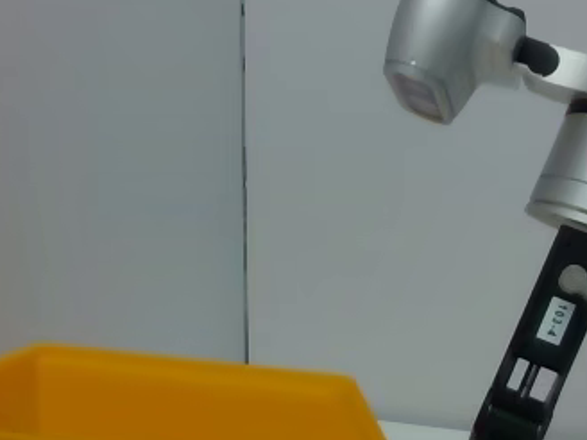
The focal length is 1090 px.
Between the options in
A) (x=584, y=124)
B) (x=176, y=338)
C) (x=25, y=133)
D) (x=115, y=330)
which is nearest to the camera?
(x=584, y=124)

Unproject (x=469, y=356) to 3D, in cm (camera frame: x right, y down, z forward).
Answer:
(13.3, 10.4, 83.7)

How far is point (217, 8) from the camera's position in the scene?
83.4cm

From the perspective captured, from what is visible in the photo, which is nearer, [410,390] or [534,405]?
[534,405]

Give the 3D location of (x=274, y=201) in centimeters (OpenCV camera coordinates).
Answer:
(-1.5, -1.5, 88.1)

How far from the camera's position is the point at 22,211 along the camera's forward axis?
0.61 m

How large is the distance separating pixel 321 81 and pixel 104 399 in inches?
14.83

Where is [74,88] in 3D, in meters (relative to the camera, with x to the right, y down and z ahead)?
(-0.133, -0.080, 0.659)

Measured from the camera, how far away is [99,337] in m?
0.69

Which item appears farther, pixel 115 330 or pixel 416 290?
pixel 416 290

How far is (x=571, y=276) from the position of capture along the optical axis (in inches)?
17.52

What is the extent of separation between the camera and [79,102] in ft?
2.19

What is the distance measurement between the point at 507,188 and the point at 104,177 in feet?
0.98

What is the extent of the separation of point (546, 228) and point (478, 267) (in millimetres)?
57

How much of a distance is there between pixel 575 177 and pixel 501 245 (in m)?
0.38

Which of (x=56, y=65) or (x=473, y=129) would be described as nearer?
(x=56, y=65)

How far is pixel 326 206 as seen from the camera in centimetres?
86.6

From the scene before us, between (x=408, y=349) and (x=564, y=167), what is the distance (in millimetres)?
428

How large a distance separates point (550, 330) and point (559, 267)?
0.03 m

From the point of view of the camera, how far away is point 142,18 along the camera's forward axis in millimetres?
731

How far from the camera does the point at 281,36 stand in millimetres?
861

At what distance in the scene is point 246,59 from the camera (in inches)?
34.41

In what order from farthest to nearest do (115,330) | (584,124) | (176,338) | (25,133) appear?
(176,338) → (115,330) → (25,133) → (584,124)
